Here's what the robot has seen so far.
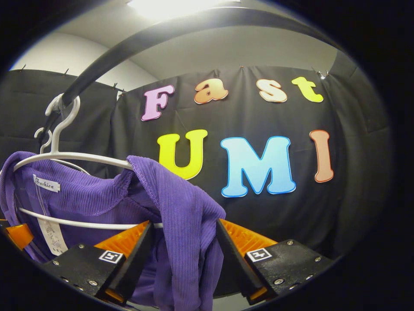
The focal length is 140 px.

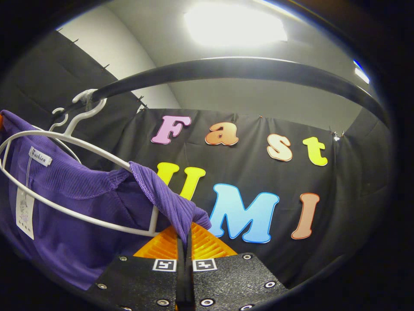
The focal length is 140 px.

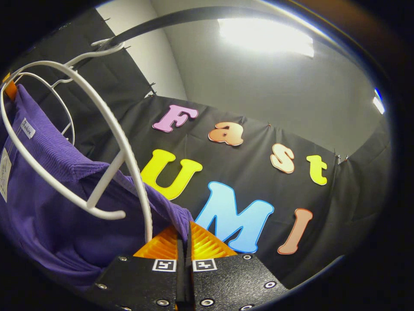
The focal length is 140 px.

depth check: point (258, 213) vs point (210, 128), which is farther point (210, 128)
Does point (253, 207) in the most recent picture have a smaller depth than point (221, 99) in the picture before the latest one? yes
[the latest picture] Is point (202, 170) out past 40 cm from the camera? yes
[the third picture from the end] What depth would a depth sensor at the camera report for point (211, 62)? roughly 202.1 cm
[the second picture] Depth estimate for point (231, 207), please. roughly 62.4 cm
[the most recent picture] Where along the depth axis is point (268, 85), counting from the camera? roughly 179.0 cm
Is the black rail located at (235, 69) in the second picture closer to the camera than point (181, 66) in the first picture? yes
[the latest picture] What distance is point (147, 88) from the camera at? roughly 128.9 cm
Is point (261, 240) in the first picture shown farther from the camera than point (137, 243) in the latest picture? no
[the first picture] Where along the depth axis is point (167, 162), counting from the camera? roughly 81.3 cm
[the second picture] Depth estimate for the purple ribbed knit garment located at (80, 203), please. roughly 10.5 cm
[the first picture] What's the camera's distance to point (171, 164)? roughly 80.1 cm
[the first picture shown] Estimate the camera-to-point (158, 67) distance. roughly 206.1 cm
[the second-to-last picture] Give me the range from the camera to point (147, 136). roughly 104.1 cm
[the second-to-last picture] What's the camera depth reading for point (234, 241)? roughly 51.5 cm
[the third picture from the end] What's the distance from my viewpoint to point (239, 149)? roughly 67.9 cm
